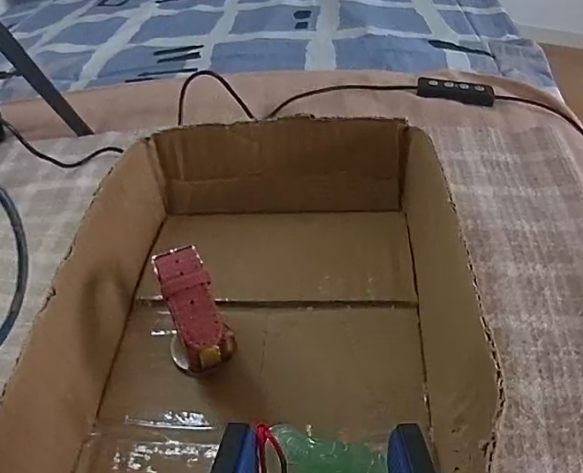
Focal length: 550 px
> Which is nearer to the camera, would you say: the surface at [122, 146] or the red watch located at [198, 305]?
The nearer one is the red watch located at [198, 305].
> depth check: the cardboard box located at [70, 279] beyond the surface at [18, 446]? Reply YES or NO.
YES
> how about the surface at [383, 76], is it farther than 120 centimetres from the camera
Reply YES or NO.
NO
